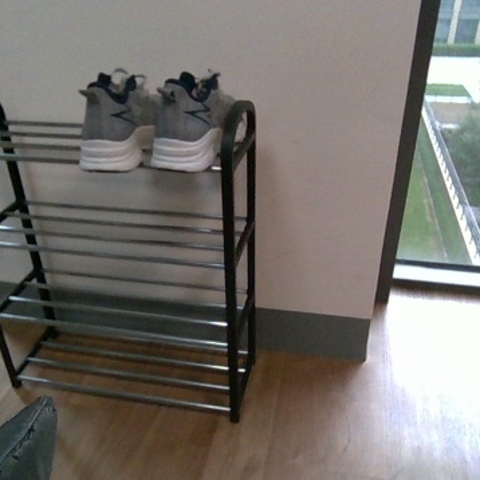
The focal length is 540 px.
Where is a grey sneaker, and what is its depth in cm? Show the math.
Position in the image: (195, 105)
Edge pixels: (187, 171), (197, 80)
Apparent size = √((197 - 187)² + (171 - 80)²) = 92 px
Physical size ≈ 12.4 cm
Distance from the camera = focal length × physical size / apparent size = 540 × 12.4 / 92 = 72.8 cm
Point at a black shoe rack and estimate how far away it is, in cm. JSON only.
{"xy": [132, 343], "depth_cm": 119.7}
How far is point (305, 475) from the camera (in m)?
0.921
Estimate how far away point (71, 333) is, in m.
1.225
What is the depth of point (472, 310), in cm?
130.1
